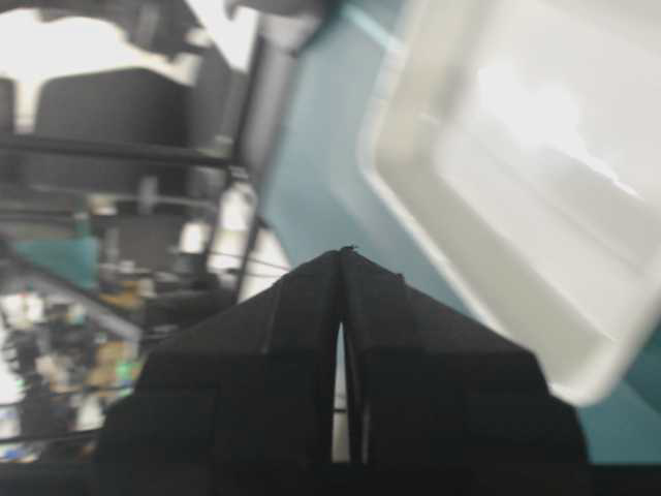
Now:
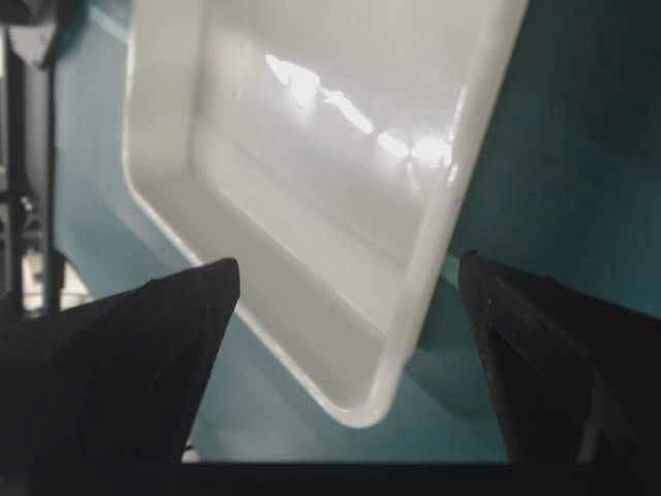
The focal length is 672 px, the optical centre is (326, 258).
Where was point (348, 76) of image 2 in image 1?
[614, 93]
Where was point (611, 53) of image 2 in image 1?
out of view
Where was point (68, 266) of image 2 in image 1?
[267, 234]
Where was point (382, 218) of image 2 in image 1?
[623, 225]
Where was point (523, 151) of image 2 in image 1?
out of view
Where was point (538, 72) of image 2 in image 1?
out of view
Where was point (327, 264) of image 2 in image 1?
[553, 260]
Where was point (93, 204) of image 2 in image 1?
[311, 181]
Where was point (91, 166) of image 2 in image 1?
[317, 147]
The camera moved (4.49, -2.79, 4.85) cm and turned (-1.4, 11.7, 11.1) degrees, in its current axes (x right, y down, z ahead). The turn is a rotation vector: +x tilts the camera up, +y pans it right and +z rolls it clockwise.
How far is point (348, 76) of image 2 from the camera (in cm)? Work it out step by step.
Same point in image 1: (614, 93)
Lens distortion: small
With the camera's turn undone = (614, 93) rotated by (1.4, -11.7, -11.1) degrees = (429, 49)
Disparity in x = 429 - 348 = 81 px
Pixels from centre = 429 - 326 = 103 px
Depth = (focal length × move right - pixels from centre × move ahead) / disparity = (672 × 4.49 - 103 × 4.85) / 81 = (3017.28 - 499.55) / 81 = 2517.73 / 81 = 31.1 cm
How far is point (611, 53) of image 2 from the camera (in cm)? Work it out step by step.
Same point in image 1: out of view, so can't triangulate
Depth by eye ≈ 21.2 cm
